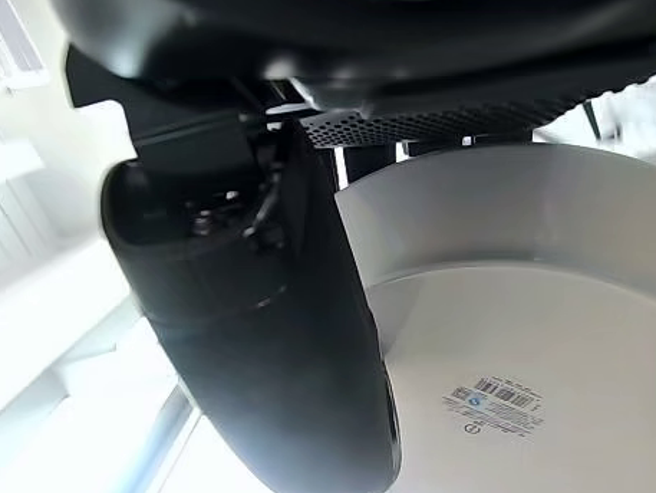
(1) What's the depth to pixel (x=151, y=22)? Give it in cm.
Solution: 4.8 cm
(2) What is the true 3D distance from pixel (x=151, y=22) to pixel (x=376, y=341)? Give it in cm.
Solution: 5.9 cm
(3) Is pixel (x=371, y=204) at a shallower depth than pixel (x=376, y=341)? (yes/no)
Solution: No
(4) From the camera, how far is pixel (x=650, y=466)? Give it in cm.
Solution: 14.4 cm
